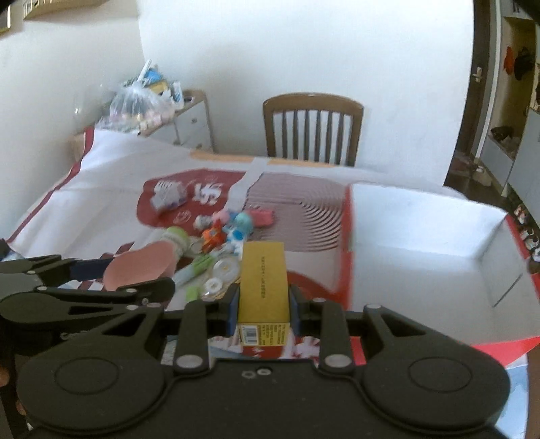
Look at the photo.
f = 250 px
Relative to the camera, the spot at pixel 343,56 sits at a depth of 832 millimetres.
Of the spot at pixel 193,318 and the yellow box located at 263,280, the one farther from the camera is the yellow box located at 263,280.
The distance between the lens and the spot at pixel 342,131 is 1059 millimetres.
The camera is separated from the spot at pixel 280,65 by 930 millimetres.
The spot at pixel 213,140 lies at roughly 1277 millimetres from the camera.
The spot at pixel 257,272 appears at a camera distance of 147 millimetres.
